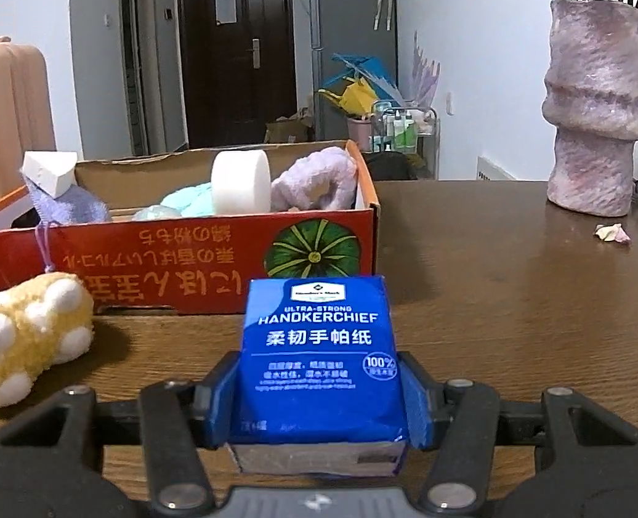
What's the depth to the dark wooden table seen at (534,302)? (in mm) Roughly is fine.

297 mm

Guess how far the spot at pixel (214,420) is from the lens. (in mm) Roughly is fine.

95 mm

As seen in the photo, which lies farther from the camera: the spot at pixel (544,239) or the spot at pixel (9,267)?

the spot at pixel (544,239)

